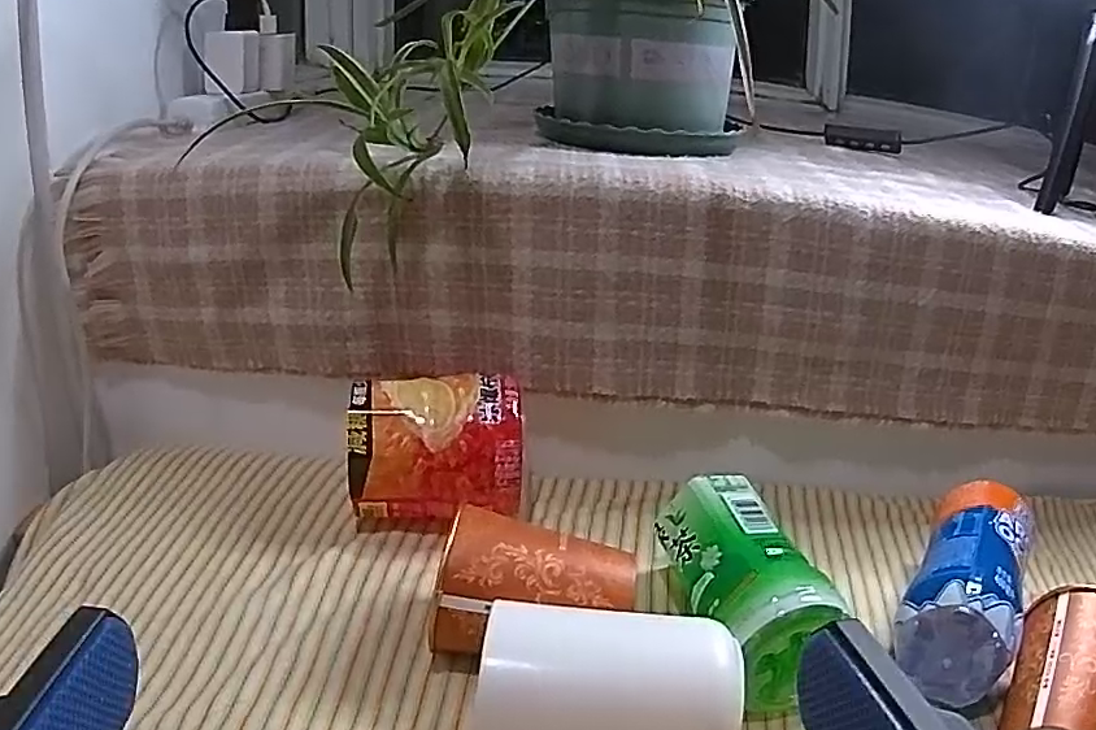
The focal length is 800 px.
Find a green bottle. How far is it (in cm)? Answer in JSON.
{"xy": [755, 594], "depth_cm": 32.9}
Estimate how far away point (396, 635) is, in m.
0.386
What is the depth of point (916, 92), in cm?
105.1
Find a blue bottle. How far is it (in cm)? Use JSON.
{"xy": [969, 594], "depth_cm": 30.7}
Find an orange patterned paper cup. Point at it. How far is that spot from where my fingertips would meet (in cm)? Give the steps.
Where the fingertips would meet: at (458, 607), depth ≈ 13.1 cm
Orange patterned paper cup: at (527, 581), depth ≈ 34.3 cm
Ahead = object depth − fingertip depth = 34.3 − 13.1 = 21.2 cm
Right of the fingertips ≈ 3.0 cm
Down from the fingertips ≈ 4.5 cm
Total distance = √(ahead² + right² + down²) = √(21.2² + 3.0² + 4.5²) = 21.9 cm
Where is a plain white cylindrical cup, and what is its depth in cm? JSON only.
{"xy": [605, 698], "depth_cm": 27.5}
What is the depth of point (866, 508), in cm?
47.9
